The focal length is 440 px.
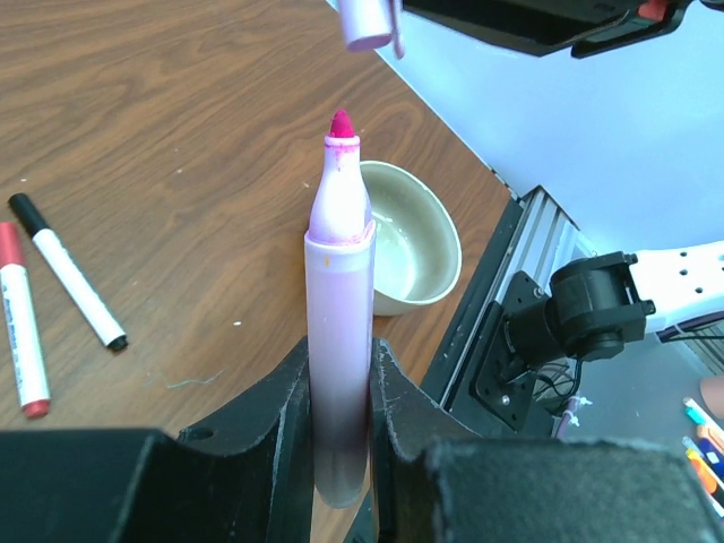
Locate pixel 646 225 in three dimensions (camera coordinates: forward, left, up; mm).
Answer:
(647, -411, 73)

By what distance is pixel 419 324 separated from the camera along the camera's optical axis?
1.450 ft

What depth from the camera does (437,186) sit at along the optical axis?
1.821 feet

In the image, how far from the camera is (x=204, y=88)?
0.418 metres

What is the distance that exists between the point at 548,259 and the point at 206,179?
0.463 meters

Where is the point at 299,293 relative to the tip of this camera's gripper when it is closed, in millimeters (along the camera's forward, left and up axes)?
(233, 52, 9)

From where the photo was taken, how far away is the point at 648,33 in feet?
0.419

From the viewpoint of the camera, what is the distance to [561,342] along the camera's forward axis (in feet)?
1.399

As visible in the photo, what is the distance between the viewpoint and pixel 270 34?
0.503 metres

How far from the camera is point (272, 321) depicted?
1.171ft

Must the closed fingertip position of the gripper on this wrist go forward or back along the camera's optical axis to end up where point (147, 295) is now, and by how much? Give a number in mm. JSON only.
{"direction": "forward", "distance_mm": 164}

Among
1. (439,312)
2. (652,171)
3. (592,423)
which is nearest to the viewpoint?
(439,312)

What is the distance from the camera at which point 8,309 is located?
0.856 feet

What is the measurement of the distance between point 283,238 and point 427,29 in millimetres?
419

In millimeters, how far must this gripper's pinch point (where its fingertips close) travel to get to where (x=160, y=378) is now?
203

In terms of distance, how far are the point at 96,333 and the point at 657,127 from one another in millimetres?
659

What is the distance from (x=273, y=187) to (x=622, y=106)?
1.535ft

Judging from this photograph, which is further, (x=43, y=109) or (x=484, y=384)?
(x=484, y=384)

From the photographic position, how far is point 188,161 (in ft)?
1.233

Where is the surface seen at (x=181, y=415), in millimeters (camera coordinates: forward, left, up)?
(293, 125, -94)

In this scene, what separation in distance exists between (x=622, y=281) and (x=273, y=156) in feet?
1.127

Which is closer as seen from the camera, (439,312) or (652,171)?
(439,312)

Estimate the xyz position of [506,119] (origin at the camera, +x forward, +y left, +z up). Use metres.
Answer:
(0.647, -0.202, 0.230)

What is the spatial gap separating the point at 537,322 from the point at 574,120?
326mm

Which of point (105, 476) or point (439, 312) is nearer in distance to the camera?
point (105, 476)

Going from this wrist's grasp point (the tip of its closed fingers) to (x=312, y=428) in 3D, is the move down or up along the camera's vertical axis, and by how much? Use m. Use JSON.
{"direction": "down", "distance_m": 0.018}

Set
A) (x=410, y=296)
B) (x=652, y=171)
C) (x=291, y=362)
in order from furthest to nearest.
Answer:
(x=652, y=171) → (x=410, y=296) → (x=291, y=362)
